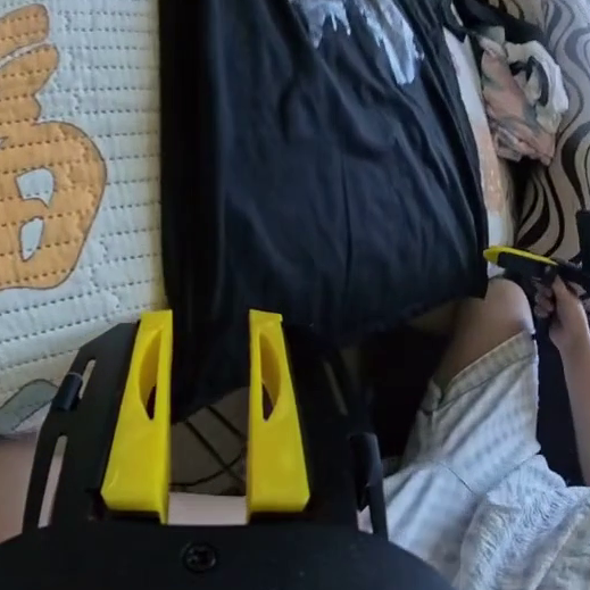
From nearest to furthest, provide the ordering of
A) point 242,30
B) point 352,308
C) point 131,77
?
1. point 131,77
2. point 242,30
3. point 352,308

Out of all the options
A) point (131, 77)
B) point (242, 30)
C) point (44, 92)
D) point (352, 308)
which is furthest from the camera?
point (352, 308)

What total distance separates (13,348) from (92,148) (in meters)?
0.12

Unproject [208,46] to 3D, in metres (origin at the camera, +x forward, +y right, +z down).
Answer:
(0.165, -0.045, -0.161)

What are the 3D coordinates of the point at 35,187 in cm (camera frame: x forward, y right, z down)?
(11.9, -12.5, -5.7)

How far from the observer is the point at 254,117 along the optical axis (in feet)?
0.67

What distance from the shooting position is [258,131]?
208 millimetres

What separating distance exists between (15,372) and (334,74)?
33.6cm

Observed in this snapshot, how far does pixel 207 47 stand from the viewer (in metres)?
0.17

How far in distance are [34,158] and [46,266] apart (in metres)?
0.06

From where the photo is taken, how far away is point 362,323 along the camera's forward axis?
1.051 feet

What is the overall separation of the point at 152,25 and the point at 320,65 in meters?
0.14

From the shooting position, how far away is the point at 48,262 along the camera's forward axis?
12.5 cm

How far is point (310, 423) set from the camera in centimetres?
7.9

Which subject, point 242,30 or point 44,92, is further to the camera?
point 242,30

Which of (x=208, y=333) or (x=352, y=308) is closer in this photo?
(x=208, y=333)

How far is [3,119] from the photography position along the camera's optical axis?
0.337ft

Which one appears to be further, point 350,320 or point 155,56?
point 350,320

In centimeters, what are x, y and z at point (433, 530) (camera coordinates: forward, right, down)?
(26.1, 15.5, 22.7)

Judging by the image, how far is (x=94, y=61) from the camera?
0.13 meters

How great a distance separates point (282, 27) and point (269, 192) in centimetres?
14.8

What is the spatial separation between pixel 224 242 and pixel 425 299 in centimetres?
31.0

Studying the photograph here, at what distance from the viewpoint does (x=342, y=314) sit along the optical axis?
11.54 inches
